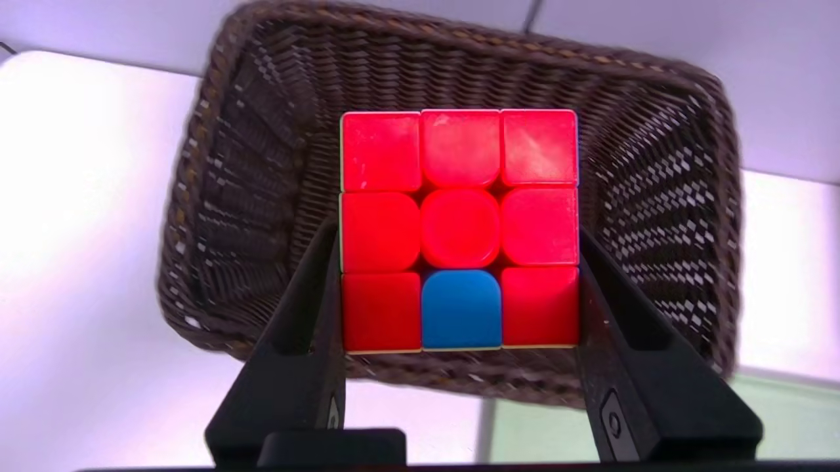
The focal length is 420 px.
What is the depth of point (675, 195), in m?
0.258
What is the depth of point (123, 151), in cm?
33.3
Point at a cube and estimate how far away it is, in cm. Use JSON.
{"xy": [460, 151], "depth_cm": 10.6}
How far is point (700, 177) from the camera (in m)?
0.242
